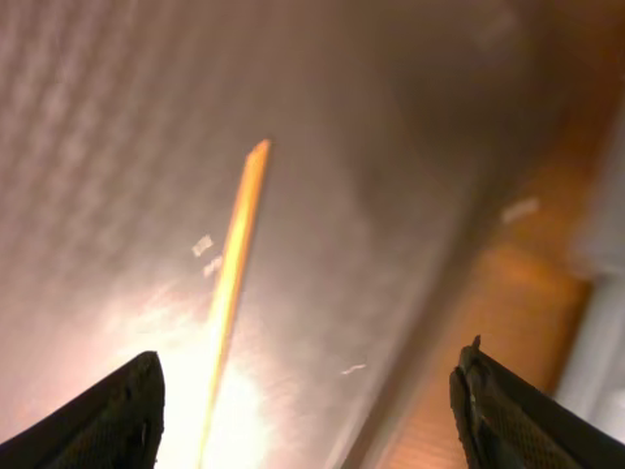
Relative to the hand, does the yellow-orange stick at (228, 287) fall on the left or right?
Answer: left
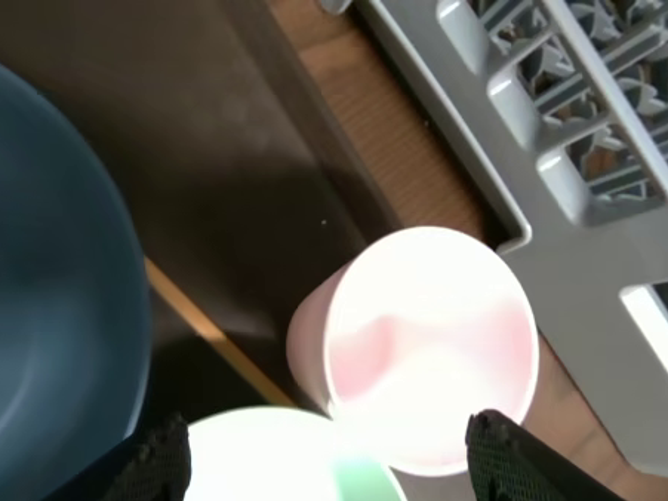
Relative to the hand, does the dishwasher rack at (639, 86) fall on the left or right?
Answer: right
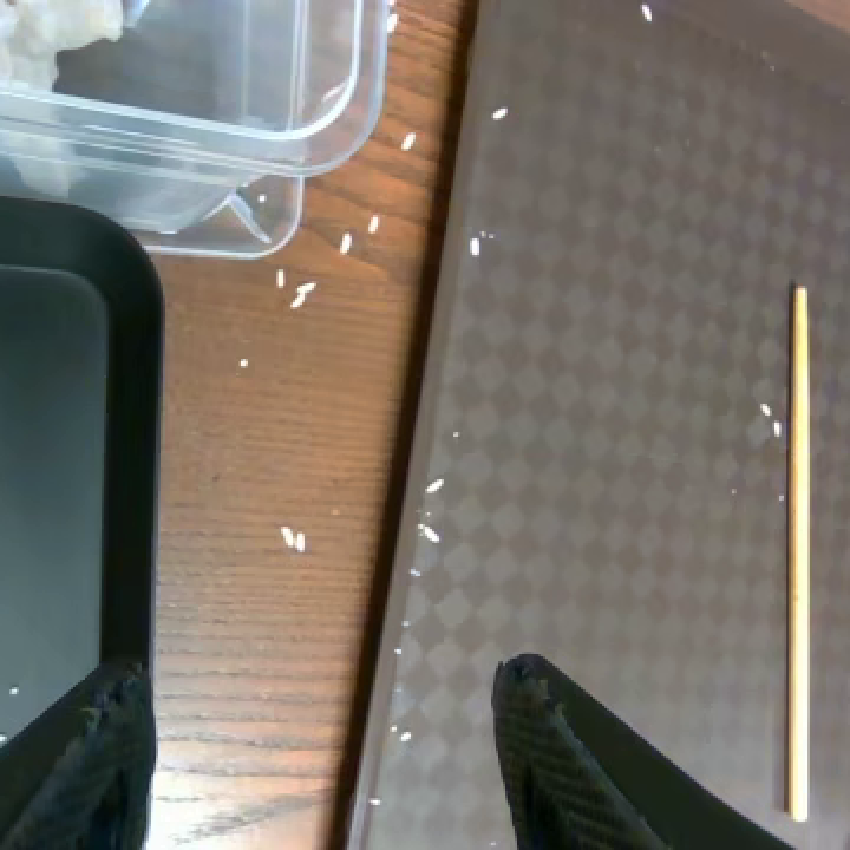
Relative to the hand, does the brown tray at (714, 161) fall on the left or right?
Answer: right
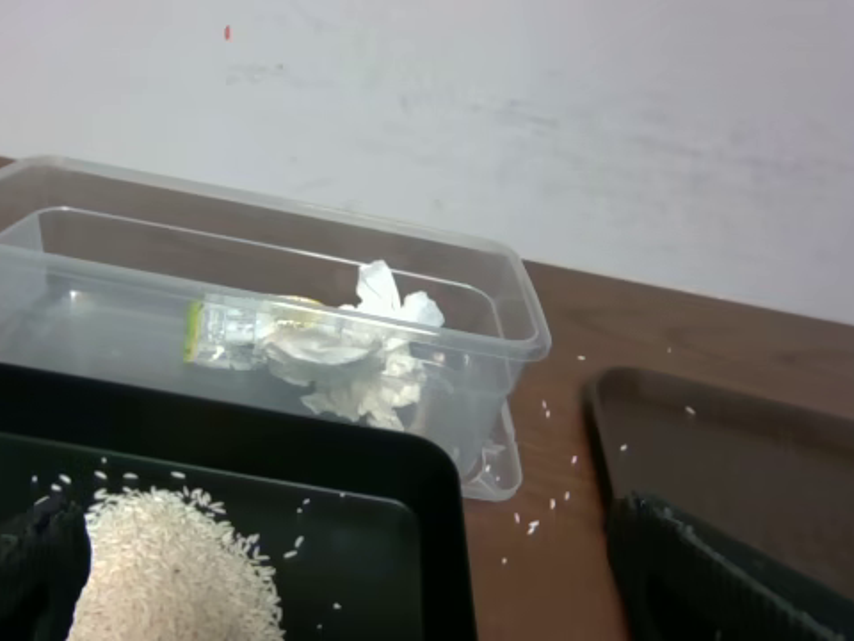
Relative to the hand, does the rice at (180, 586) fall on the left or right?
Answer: left
